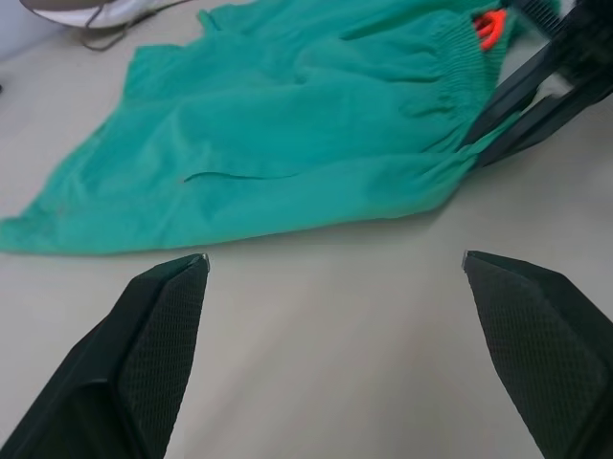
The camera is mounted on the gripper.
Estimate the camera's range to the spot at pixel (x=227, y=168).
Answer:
about 25 cm
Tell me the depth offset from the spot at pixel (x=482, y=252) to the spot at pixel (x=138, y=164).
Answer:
about 18 cm
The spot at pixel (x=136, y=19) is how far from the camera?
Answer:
about 52 cm
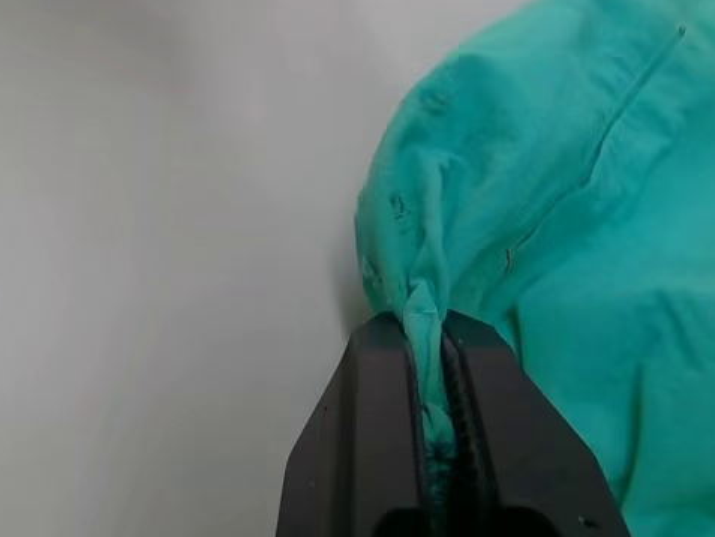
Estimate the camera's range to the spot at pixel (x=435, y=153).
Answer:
about 10 cm
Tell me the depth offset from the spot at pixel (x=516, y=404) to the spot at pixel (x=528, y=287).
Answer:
about 5 cm
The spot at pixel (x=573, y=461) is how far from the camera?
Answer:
about 6 cm
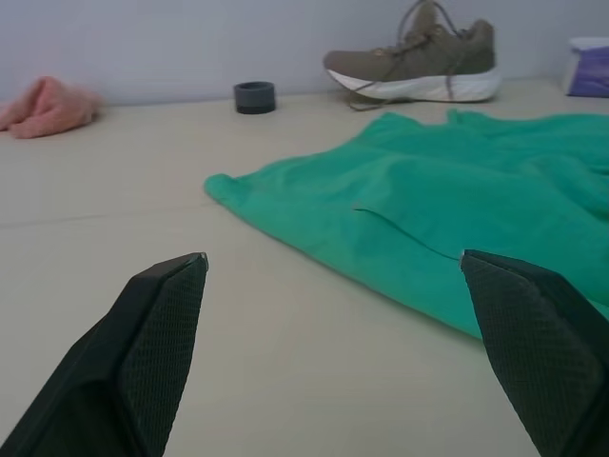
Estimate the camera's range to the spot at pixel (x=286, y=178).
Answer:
about 34 cm
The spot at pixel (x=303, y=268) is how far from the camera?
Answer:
about 26 cm
